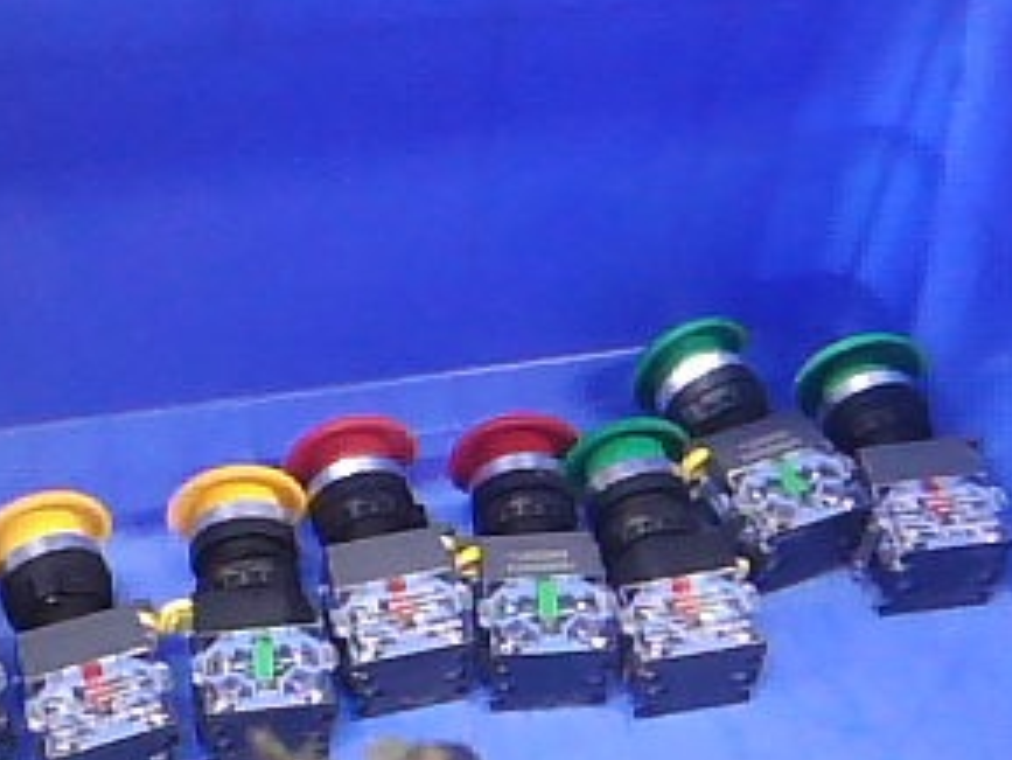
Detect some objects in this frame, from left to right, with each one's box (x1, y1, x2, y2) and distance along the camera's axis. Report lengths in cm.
black block: [326, 529, 473, 718]; 44.2 cm
black block with green cap: [564, 417, 767, 714]; 44.9 cm
black block with green cap: [634, 319, 865, 592]; 46.9 cm

